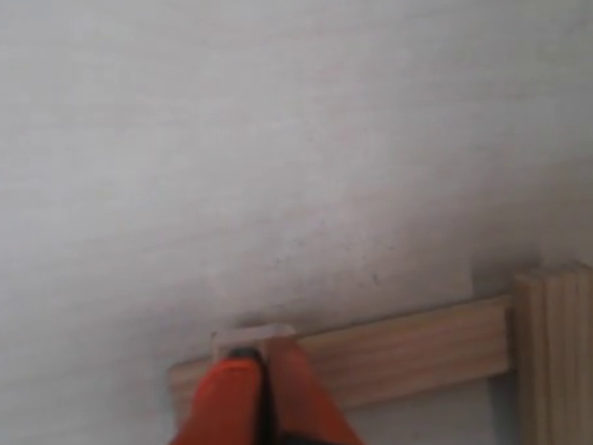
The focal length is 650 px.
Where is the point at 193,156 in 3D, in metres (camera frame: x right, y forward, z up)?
(-0.023, 0.140, 0.015)

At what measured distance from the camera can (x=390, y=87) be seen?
152mm

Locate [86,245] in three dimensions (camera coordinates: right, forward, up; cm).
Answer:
(-4.5, 13.6, -0.5)

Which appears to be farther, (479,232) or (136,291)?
(479,232)

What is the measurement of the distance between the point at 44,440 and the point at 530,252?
0.12 m

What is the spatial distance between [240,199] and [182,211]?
13mm

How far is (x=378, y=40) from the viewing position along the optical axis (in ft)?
0.49

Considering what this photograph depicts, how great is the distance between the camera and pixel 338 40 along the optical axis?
0.15 m

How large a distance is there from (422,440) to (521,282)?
0.05m

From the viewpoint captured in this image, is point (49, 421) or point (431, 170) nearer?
point (49, 421)

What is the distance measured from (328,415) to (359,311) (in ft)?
0.21

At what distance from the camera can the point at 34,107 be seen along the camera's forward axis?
13.0 cm

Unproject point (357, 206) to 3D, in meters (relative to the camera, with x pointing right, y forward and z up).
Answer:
(0.014, 0.153, 0.004)

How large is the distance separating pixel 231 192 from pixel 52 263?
0.04 meters

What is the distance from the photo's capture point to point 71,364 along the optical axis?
13.7 centimetres

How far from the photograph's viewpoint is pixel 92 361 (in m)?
0.14

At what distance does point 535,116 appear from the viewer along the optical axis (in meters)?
0.17

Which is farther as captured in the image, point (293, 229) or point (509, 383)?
point (509, 383)

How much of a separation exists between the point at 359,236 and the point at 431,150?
0.03m

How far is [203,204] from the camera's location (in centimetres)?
14.2

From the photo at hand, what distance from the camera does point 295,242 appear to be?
149mm
